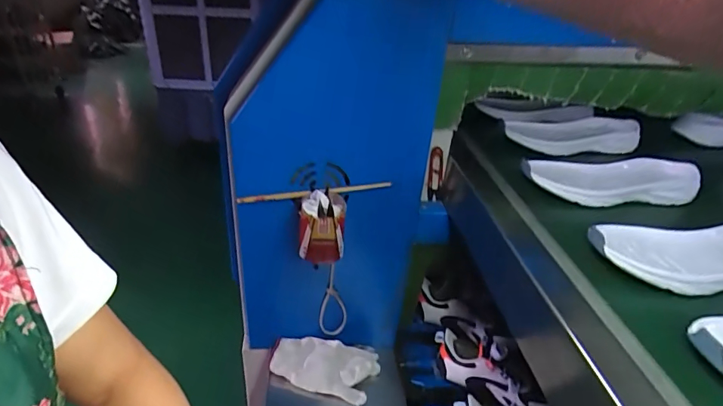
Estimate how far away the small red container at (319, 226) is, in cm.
64.6
